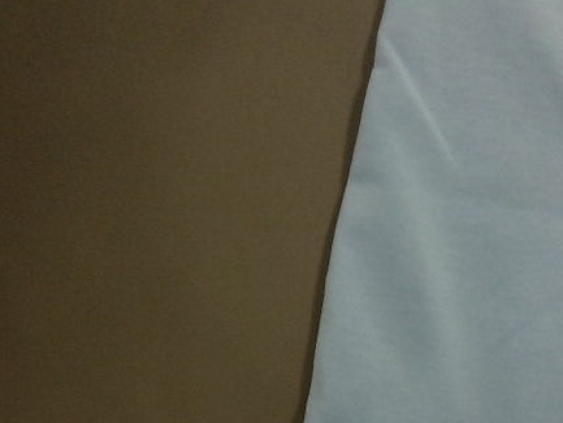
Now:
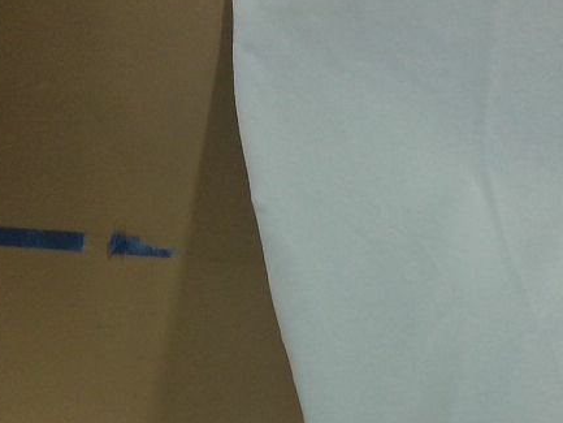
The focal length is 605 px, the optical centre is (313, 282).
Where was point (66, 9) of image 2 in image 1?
[74, 129]
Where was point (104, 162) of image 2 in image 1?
[84, 419]
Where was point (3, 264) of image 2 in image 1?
out of view
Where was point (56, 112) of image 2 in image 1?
[14, 312]
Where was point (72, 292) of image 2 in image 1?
out of view
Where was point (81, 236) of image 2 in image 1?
out of view
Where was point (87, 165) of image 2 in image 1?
[51, 421]
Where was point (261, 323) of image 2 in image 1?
out of view
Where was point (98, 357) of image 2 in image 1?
out of view
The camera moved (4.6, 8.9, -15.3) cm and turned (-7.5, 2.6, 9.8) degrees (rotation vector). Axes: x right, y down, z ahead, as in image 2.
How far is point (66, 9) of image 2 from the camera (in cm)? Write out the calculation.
In image 1: (74, 129)
Lens distortion: small
Without the rotation = (74, 129) rotated by (7.5, -2.6, -9.8) degrees = (1, 86)
Shift in y = 86 - 9 = 77 px
Pixels from centre = 86 - 282 = -196 px
Depth = (focal length · move down - pixels from centre · move ahead) / shift = (605 · 8.9 - (-196) · (-15.3)) / 77 = (5384.5 - 2998.8) / 77 = 2385.7 / 77 = 31.0 cm
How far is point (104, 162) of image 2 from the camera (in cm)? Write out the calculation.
In image 1: (84, 419)
Lens distortion: small
Without the rotation = (84, 419) rotated by (7.5, -2.6, -9.8) degrees = (78, 378)
Shift in y = 378 - 162 = 216 px
Pixels from centre = 378 - 282 = 96 px
Depth = (focal length · move down - pixels from centre · move ahead) / shift = (605 · 8.9 - 96 · (-15.3)) / 216 = (5384.5 - (-1468.8)) / 216 = 6853.3 / 216 = 31.7 cm
